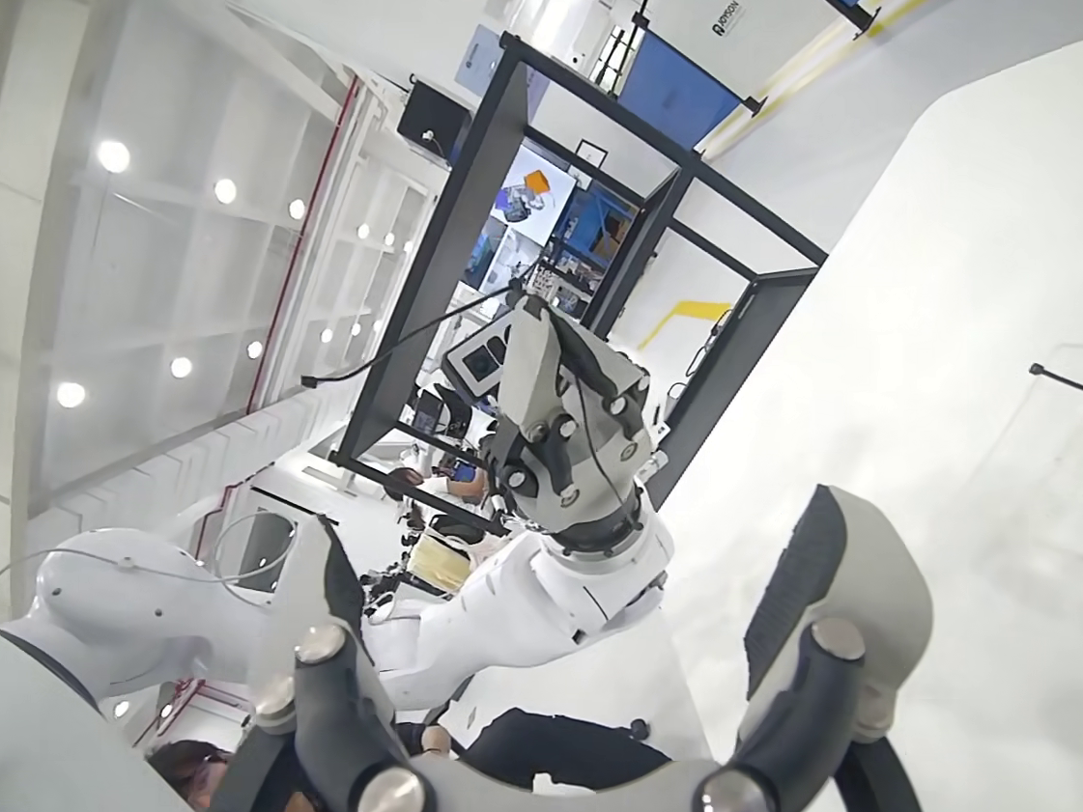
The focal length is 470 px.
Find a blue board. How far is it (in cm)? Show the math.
Position in the image: (667, 90)
Endpoints: (632, 66), (715, 126)
Apparent size = √((715 − 632)² + (126 − 66)²) = 102 px
True size ≈ 76.6 cm
Distance from the camera = focal length × true size / apparent size = 470 × 76.6 / 102 = 353.0 cm
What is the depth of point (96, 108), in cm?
209.8
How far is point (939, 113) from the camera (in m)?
0.410
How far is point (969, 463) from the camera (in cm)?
25.9
